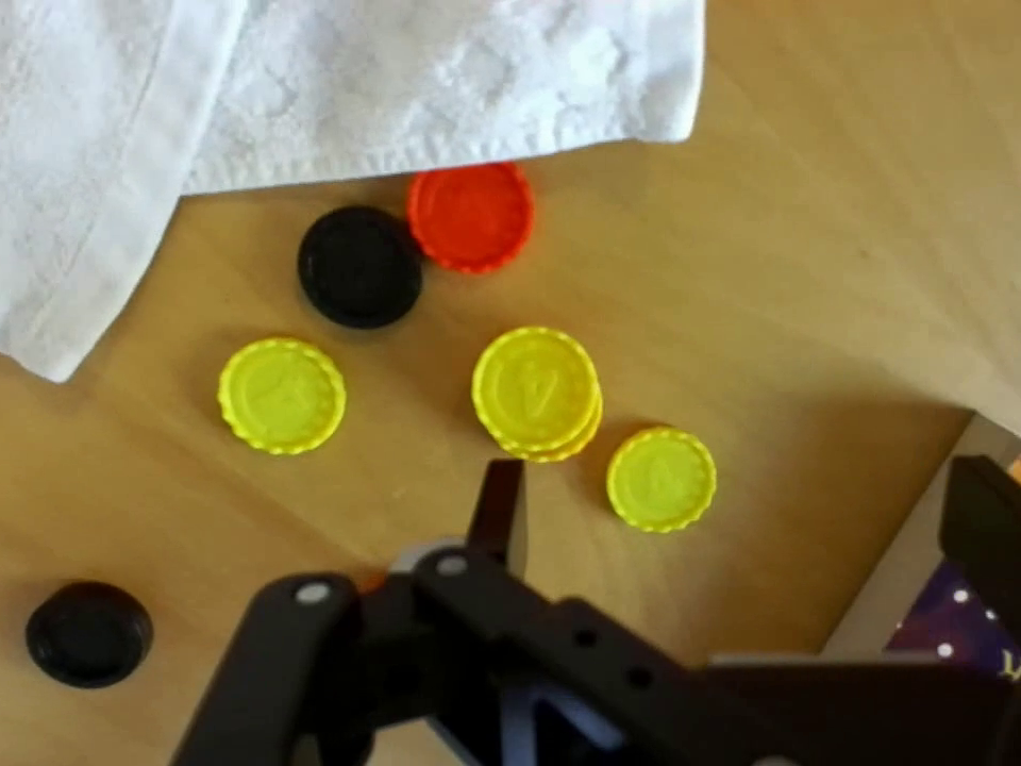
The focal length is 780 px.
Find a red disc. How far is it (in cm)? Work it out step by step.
Pixel: (471, 216)
Edges: (410, 228), (534, 213)
Size in the image = √((534 - 410)² + (228 - 213)²) = 125 px
Actual size ≈ 3.1 cm
Distance from the camera = focal length · actual size / size in the image = 780 · 3.1 / 125 = 19.3 cm
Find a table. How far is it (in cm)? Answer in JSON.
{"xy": [919, 213], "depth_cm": 21.1}
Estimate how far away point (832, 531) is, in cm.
23.7
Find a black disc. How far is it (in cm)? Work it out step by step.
Pixel: (358, 266)
Edges: (297, 267), (422, 267)
Size in the image = 422 - 297 = 125 px
Actual size ≈ 3.1 cm
Distance from the camera = focal length · actual size / size in the image = 780 · 3.1 / 125 = 19.3 cm
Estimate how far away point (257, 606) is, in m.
0.105
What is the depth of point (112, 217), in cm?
18.8
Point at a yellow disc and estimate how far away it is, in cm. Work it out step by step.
Pixel: (534, 385)
Edges: (475, 413), (598, 377)
Size in the image = √((598 - 475)² + (413 - 377)²) = 128 px
Actual size ≈ 3.2 cm
Distance from the camera = focal length · actual size / size in the image = 780 · 3.2 / 128 = 19.5 cm
